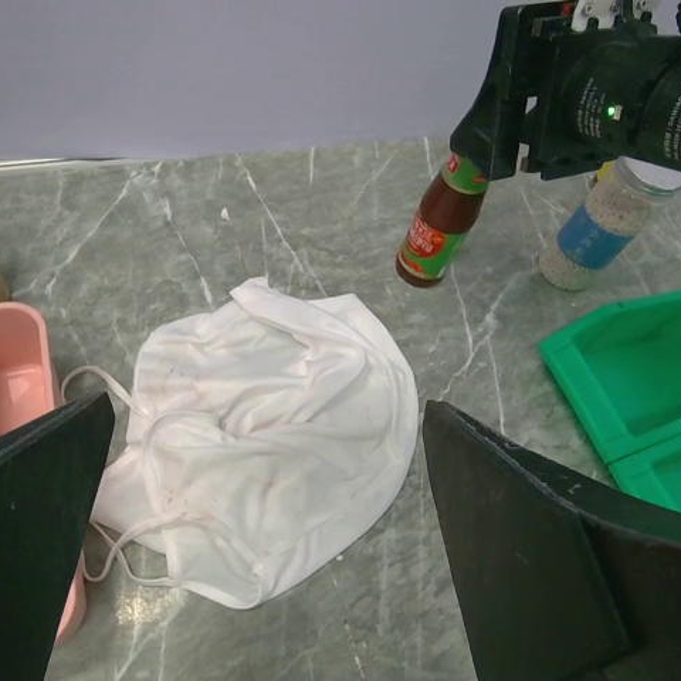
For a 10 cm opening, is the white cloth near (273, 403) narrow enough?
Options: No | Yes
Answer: No
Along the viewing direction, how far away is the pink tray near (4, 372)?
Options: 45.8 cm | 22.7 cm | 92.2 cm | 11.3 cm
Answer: 45.8 cm
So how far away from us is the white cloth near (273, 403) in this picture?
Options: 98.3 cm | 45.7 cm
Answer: 45.7 cm
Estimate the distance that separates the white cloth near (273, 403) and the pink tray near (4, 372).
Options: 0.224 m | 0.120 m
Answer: 0.224 m
